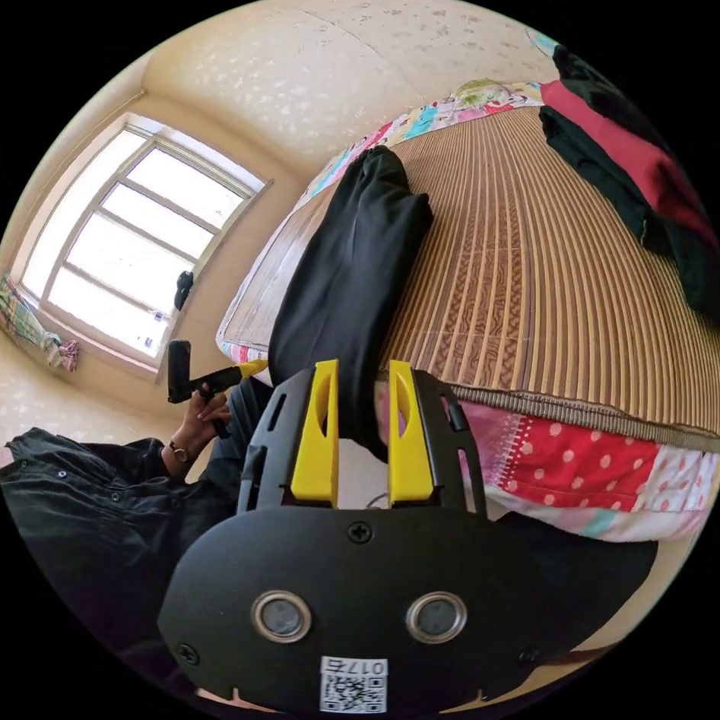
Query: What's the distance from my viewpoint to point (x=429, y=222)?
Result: 217 millimeters
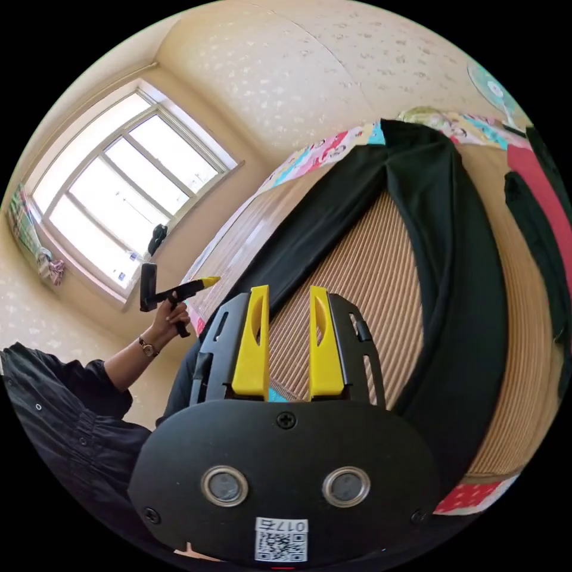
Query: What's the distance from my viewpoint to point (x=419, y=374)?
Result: 110 millimeters
